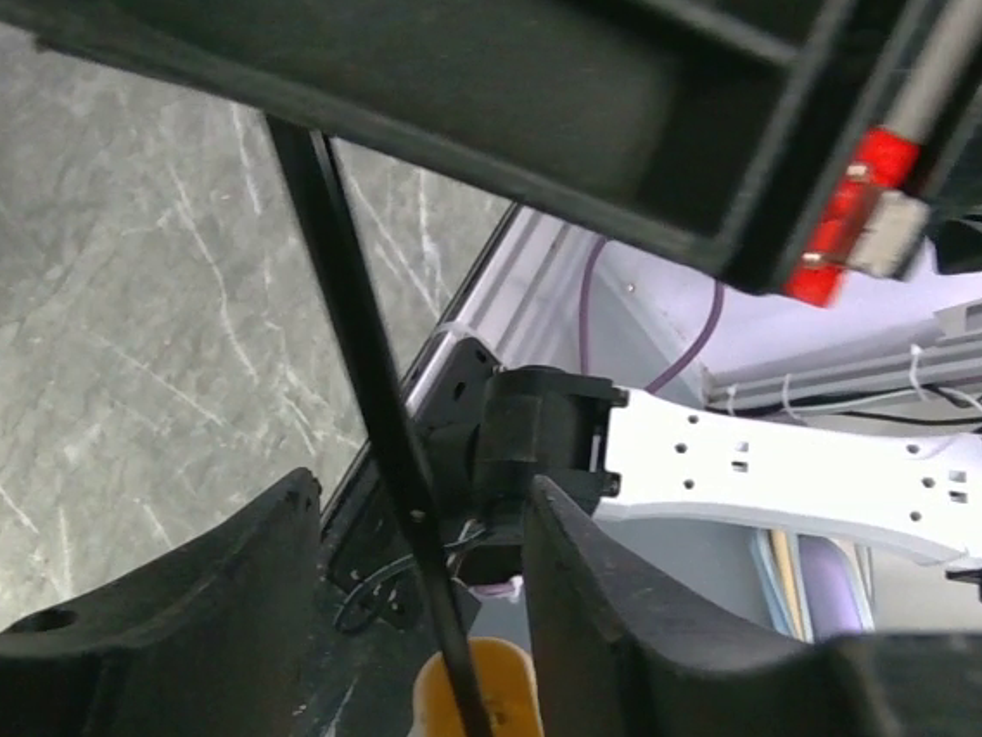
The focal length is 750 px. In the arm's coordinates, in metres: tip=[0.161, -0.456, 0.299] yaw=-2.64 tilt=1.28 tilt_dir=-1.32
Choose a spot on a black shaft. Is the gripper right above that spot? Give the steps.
Black shaft: pixel (305, 147)
Where the gripper would land: (65, 565)
Error right in the picture: about -0.056 m (measured parallel to the ground, though from here the point appears right of the landing spot)
Error up in the picture: about 0.024 m
Picture right, in the arm's axes = (cos(yaw), sin(yaw)) = (cos(-2.64), sin(-2.64)) = (-0.877, -0.481)
Picture up, in the arm's axes = (-sin(yaw), cos(yaw)) = (0.481, -0.877)
Move = error right * picture right + error up * picture up = -0.056 * (-0.877, -0.481) + 0.024 * (0.481, -0.877) = (0.061, 0.006) m
Target = tip + move = (0.161, -0.456) + (0.061, 0.006) = (0.222, -0.450) m
Distance to move = sqrt(0.061^2 + 0.006^2) = 0.061 m
Lined up (within 0.02 m)? 0.061 >= 0.02, so no
